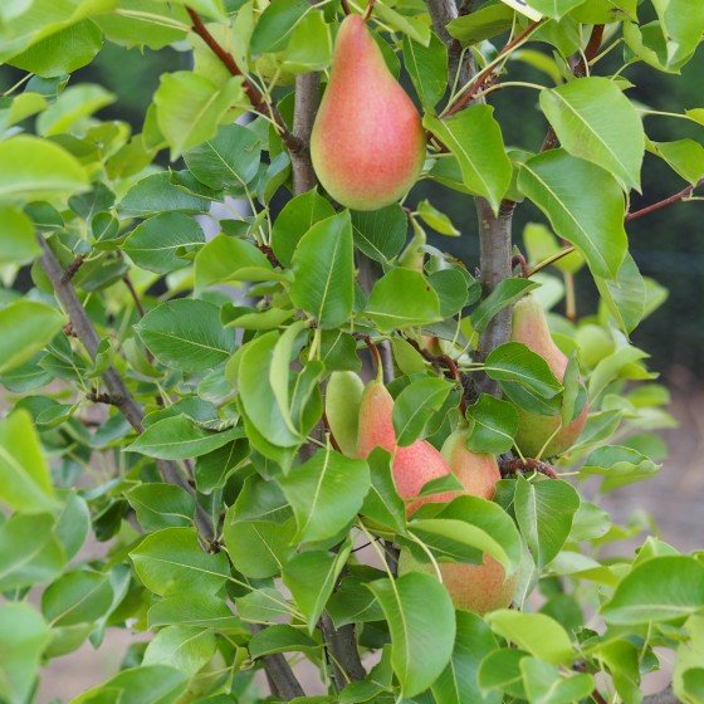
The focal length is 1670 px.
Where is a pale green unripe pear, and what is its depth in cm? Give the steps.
Location: (557, 363)
Edges: (529, 294), (552, 455)
Span in pixels = √((552 - 529)² + (455 - 294)²) = 163 px
True span ≈ 10.2 cm
Distance = focal length × true span / span in pixels = 1670 × 10.2 / 163 = 104.5 cm
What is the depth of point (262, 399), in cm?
80.1
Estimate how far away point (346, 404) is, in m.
0.95
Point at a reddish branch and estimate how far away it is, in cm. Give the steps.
Location: (247, 83)
Edges: (186, 8), (299, 150)
Span in pixels = √((299 - 186)² + (150 - 8)²) = 181 px
True span ≈ 9.4 cm
Distance = focal length × true span / span in pixels = 1670 × 9.4 / 181 = 86.7 cm
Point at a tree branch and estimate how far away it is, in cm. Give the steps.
Location: (112, 374)
Edges: (37, 238), (210, 542)
Span in pixels = √((210 - 37)² + (542 - 238)²) = 350 px
True span ≈ 22.8 cm
Distance = focal length × true span / span in pixels = 1670 × 22.8 / 350 = 108.8 cm
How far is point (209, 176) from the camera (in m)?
0.95
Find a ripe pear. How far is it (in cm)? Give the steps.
Location: (366, 126)
Edges: (353, 15), (374, 209)
Span in pixels = √((374 - 353)² + (209 - 15)²) = 195 px
True span ≈ 10.2 cm
Distance = focal length × true span / span in pixels = 1670 × 10.2 / 195 = 87.4 cm
